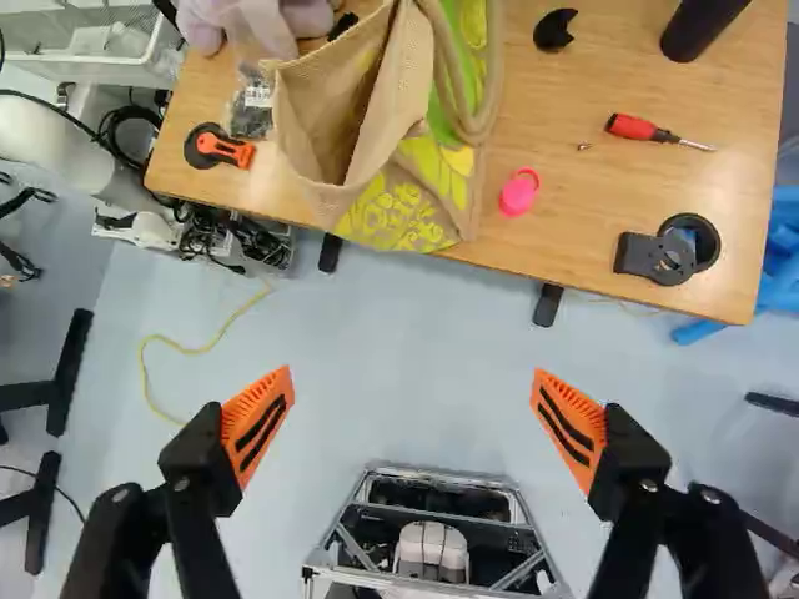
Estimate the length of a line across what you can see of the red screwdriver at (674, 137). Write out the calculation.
Actual size ≈ 17.8 cm
Opposite edges: (608, 121), (716, 148)
Size in the image = √((716 − 608)² + (148 − 121)²) = 111 px
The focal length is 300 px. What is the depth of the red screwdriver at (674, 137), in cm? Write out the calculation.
Depth = focal length × actual size / size in the image = 300 × 17.8 / 111 = 48.1 cm
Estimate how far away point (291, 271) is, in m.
1.198
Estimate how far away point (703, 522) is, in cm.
7.0
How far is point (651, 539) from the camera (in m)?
0.065
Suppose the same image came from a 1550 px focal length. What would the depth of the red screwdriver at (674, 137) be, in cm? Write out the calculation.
Depth = focal length × actual size / size in the image = 1550 × 17.8 / 111 = 248.6 cm
